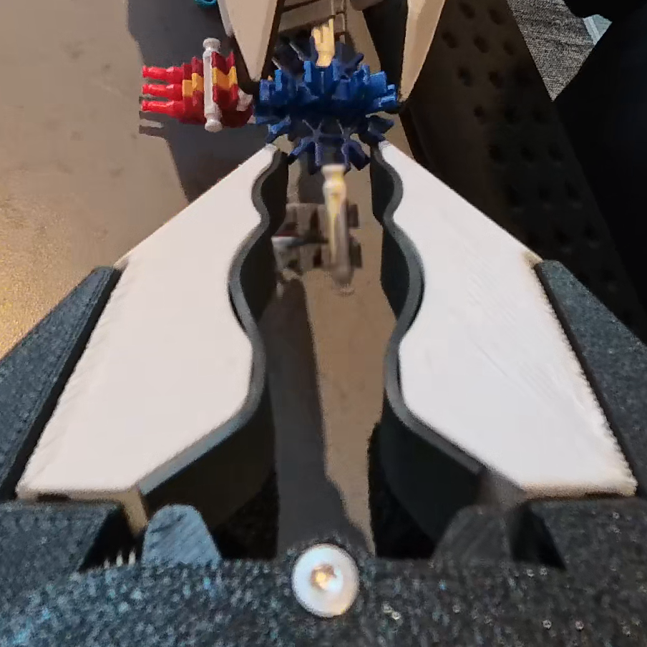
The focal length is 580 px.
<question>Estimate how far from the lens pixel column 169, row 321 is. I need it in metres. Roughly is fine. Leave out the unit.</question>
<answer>0.09</answer>
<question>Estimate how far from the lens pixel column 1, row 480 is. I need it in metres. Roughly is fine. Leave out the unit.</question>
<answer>0.07</answer>
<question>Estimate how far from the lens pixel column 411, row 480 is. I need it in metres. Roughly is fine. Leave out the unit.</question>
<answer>0.08</answer>
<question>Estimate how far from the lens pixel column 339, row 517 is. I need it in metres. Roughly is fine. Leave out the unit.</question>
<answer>0.21</answer>
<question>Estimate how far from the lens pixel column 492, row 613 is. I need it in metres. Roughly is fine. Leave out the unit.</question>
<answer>0.05</answer>
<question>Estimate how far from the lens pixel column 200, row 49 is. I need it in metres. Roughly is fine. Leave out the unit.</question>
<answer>0.22</answer>
